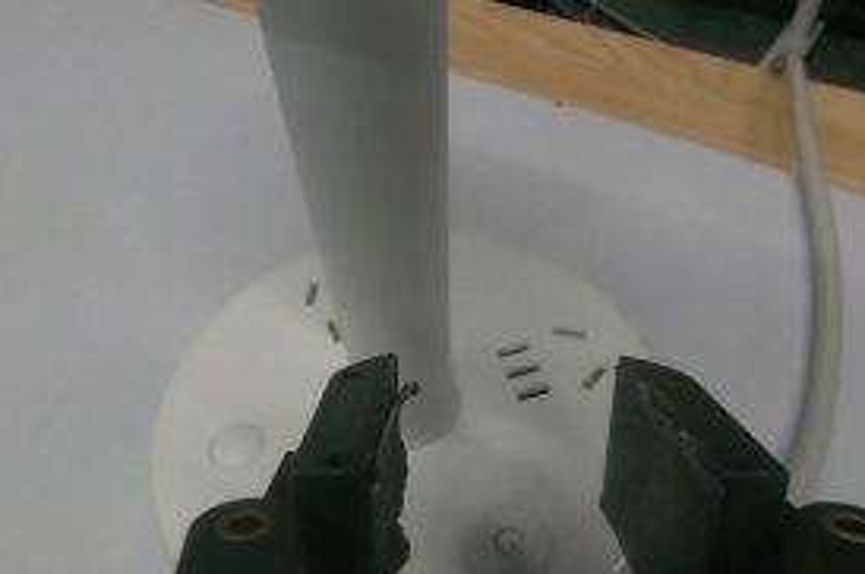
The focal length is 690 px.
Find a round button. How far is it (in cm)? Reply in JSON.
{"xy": [506, 534], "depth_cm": 13.6}
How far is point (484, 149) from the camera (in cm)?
25.5
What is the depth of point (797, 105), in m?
0.254
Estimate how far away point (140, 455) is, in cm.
18.4
